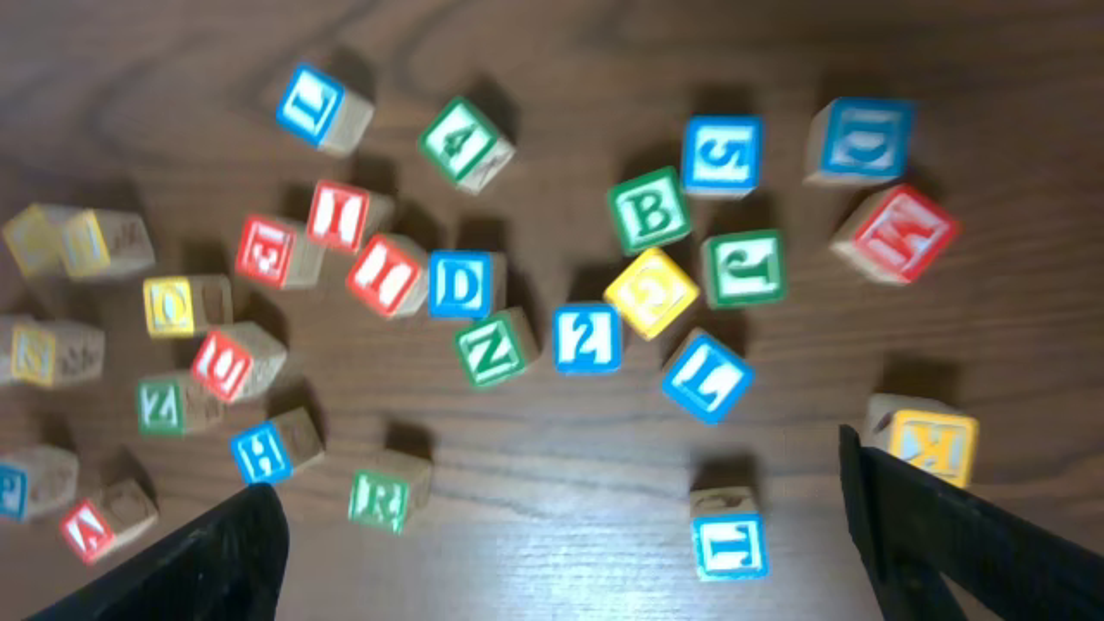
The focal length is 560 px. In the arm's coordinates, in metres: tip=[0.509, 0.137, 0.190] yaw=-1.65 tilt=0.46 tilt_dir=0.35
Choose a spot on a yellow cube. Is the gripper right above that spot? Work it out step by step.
Yellow cube: pixel (652, 290)
Going straight down, the gripper lands at: (624, 371)
Error right in the picture ≈ 0.015 m
Error up in the picture ≈ 0.040 m
Picture right, in the arm's axes = (cos(yaw), sin(yaw)) = (cos(-1.65), sin(-1.65)) = (-0.079, -0.997)
Picture up, in the arm's axes = (-sin(yaw), cos(yaw)) = (0.997, -0.079)
Move = error right × picture right + error up × picture up = 0.015 × (-0.079, -0.997) + 0.040 × (0.997, -0.079) = (0.039, -0.018) m
New position = tip + move = (0.509, 0.137) + (0.039, -0.018) = (0.548, 0.119) m
Distance to move = √(0.039² + (-0.018)²) = 0.043 m
Lined up (within 0.02 m)? 0.043 ≥ 0.02, so no
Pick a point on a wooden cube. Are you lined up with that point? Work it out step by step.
Wooden cube: pixel (388, 497)
Going straight down, the gripper lands at: (624, 371)
Error right in the picture ≈ -0.115 m
Error up in the picture ≈ -0.063 m
Picture right, in the arm's axes = (cos(yaw), sin(yaw)) = (cos(-1.65), sin(-1.65)) = (-0.079, -0.997)
Picture up, in the arm's axes = (-sin(yaw), cos(yaw)) = (0.997, -0.079)
Move = error right × picture right + error up × picture up = -0.115 × (-0.079, -0.997) + (-0.063) × (0.997, -0.079) = (-0.054, 0.120) m
New position = tip + move = (0.509, 0.137) + (-0.054, 0.120) = (0.455, 0.257) m
Distance to move = √((-0.054)² + 0.120²) = 0.132 m
Lined up (within 0.02 m)? 0.132 ≥ 0.02, so no
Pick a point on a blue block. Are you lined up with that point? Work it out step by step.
Blue block: pixel (583, 321)
Going straight down, the gripper lands at: (624, 371)
Error right in the picture ≈ -0.016 m
Error up in the picture ≈ 0.027 m
Picture right, in the arm's axes = (cos(yaw), sin(yaw)) = (cos(-1.65), sin(-1.65)) = (-0.079, -0.997)
Picture up, in the arm's axes = (-sin(yaw), cos(yaw)) = (0.997, -0.079)
Move = error right × picture right + error up × picture up = -0.016 × (-0.079, -0.997) + 0.027 × (0.997, -0.079) = (0.028, 0.014) m
New position = tip + move = (0.509, 0.137) + (0.028, 0.014) = (0.537, 0.151) m
Distance to move = √(0.028² + 0.014²) = 0.031 m
Lined up (within 0.02 m)? 0.031 ≥ 0.02, so no
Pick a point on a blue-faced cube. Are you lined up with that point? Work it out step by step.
Blue-faced cube: pixel (721, 145)
Going straight down, the gripper lands at: (624, 371)
Error right in the picture ≈ 0.043 m
Error up in the picture ≈ 0.102 m
Picture right, in the arm's axes = (cos(yaw), sin(yaw)) = (cos(-1.65), sin(-1.65)) = (-0.079, -0.997)
Picture up, in the arm's axes = (-sin(yaw), cos(yaw)) = (0.997, -0.079)
Move = error right × picture right + error up × picture up = 0.043 × (-0.079, -0.997) + 0.102 × (0.997, -0.079) = (0.098, -0.051) m
New position = tip + move = (0.509, 0.137) + (0.098, -0.051) = (0.607, 0.086) m
Distance to move = √(0.098² + (-0.051)²) = 0.110 m
Lined up (within 0.02 m)? 0.110 ≥ 0.02, so no
